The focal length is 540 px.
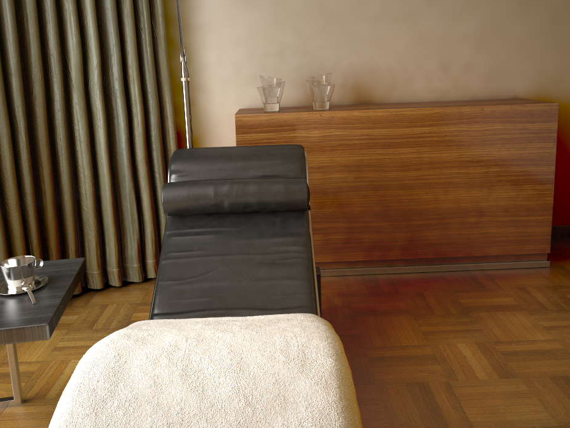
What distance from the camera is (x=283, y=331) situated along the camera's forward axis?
134cm

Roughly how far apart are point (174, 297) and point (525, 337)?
1.44 m

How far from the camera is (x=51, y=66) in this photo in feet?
8.15

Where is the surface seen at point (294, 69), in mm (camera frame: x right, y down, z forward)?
(53, -844, 3096)

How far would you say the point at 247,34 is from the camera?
304cm

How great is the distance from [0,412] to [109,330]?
602mm

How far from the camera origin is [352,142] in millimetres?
2776

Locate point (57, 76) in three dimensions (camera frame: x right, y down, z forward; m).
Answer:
(-1.07, -0.65, 2.50)

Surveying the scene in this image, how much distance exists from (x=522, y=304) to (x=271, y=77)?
165cm

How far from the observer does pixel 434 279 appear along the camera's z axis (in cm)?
289

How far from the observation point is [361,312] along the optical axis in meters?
2.55

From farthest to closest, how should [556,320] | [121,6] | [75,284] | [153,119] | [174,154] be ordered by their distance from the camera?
[153,119] > [121,6] > [556,320] > [174,154] > [75,284]

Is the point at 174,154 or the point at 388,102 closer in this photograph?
the point at 174,154

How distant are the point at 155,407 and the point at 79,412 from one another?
15 centimetres

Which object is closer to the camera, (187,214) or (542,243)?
(187,214)

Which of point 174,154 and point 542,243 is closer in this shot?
point 174,154

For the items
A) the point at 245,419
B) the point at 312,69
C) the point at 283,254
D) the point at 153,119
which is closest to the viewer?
the point at 245,419

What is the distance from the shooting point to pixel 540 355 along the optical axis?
214 centimetres

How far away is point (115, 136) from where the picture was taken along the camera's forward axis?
277cm

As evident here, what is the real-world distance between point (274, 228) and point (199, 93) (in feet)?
4.44

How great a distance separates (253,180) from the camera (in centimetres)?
208

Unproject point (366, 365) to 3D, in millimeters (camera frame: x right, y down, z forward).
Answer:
(312, 576, 2116)

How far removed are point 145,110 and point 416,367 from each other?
185cm
